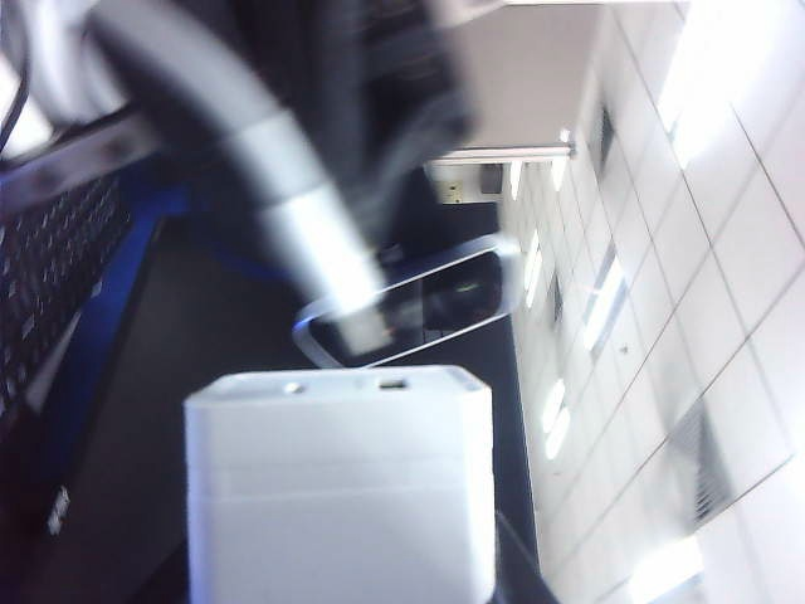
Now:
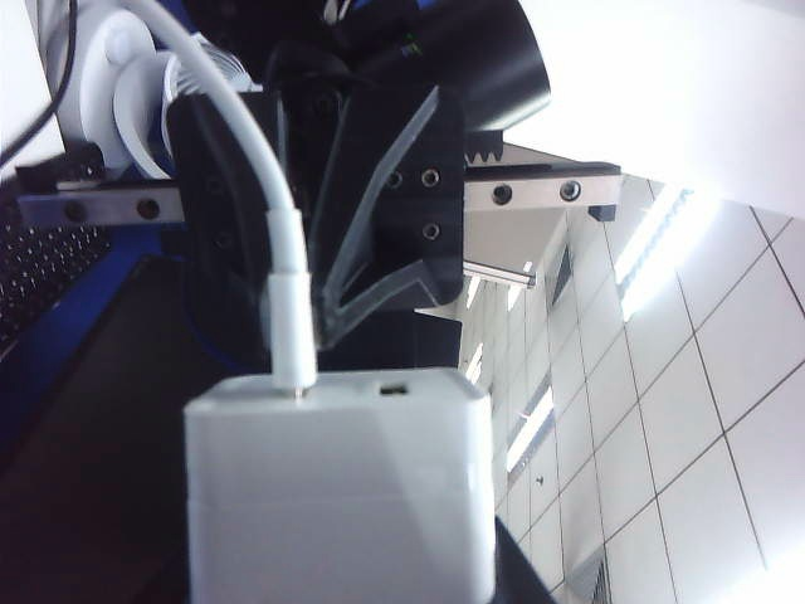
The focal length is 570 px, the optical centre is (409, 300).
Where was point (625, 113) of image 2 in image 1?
out of view
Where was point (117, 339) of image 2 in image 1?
[158, 307]
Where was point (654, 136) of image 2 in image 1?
out of view
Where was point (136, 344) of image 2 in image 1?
[177, 307]
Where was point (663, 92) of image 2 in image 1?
out of view
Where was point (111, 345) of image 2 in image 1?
[153, 314]
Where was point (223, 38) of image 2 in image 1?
moved
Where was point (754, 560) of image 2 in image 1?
out of view
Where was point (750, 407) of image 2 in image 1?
out of view
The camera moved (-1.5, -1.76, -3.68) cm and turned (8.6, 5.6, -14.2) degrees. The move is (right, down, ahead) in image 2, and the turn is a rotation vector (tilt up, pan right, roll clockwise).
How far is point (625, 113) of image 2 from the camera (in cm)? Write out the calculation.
Match in image 1: out of view, so can't triangulate
Estimated depth ≈ 148.3 cm
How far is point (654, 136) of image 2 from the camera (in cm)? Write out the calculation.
Match in image 1: out of view, so can't triangulate
Estimated depth ≈ 152.4 cm
